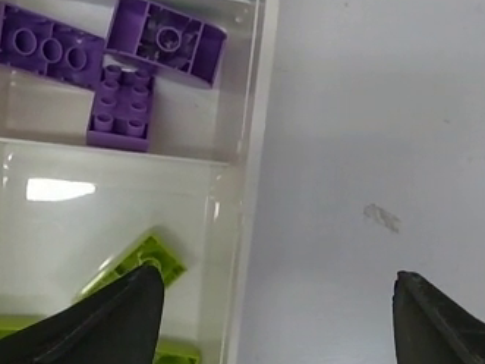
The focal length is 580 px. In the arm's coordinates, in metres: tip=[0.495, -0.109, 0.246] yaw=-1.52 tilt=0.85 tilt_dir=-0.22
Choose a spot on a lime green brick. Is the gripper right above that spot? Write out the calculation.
Lime green brick: at (178, 360)
Going straight down, the gripper lands at: (183, 220)
Error right in the image ≈ -0.006 m
Error up in the image ≈ -0.086 m
Image right, in the arm's axes = (cos(yaw), sin(yaw)) = (cos(-1.52), sin(-1.52)) = (0.051, -0.999)
Image up, in the arm's axes = (-sin(yaw), cos(yaw)) = (0.999, 0.051)
Move = error right · image right + error up · image up = -0.006 · (0.051, -0.999) + (-0.086) · (0.999, 0.051) = (-0.086, 0.002) m
New position = tip + move = (0.495, -0.109) + (-0.086, 0.002) = (0.409, -0.107) m
Length of the move = √((-0.086)² + 0.002²) = 0.086 m
Lined up (within 0.02 m)? 0.086 ≥ 0.02, so no
